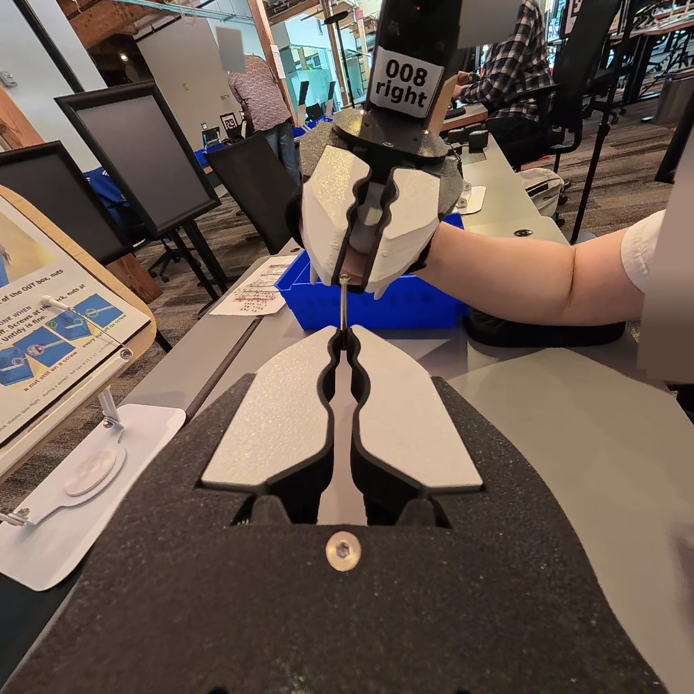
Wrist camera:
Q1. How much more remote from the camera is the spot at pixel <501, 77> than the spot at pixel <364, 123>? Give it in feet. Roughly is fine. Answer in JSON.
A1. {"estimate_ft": 5}

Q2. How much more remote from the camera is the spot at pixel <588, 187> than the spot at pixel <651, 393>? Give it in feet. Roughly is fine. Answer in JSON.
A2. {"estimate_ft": 4}

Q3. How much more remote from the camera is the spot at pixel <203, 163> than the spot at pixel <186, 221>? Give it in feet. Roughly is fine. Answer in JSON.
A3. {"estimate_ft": 5}

